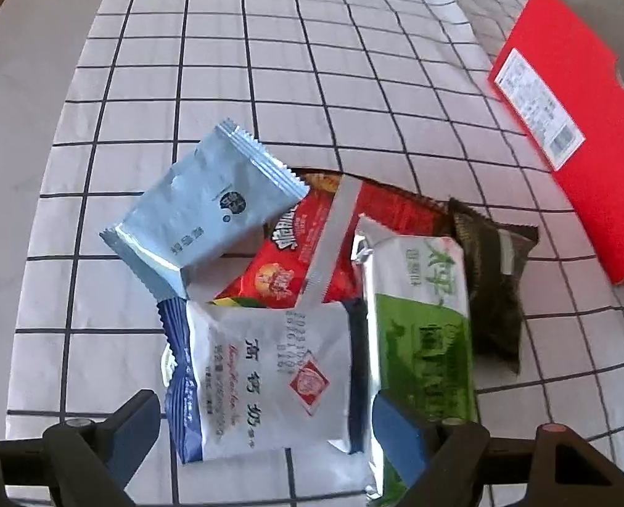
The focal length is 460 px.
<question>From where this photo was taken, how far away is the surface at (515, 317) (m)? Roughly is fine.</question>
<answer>Maybe 0.21 m.</answer>
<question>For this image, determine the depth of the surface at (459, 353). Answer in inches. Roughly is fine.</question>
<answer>Depth: 7 in.</answer>
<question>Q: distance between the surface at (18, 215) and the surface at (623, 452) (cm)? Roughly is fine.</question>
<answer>They're about 37 cm apart.</answer>
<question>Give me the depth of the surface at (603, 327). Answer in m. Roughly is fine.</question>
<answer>The camera is 0.25 m from the surface at (603, 327).</answer>
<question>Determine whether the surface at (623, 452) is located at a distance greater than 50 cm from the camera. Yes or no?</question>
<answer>no</answer>
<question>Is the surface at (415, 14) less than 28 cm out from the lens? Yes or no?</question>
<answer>no</answer>
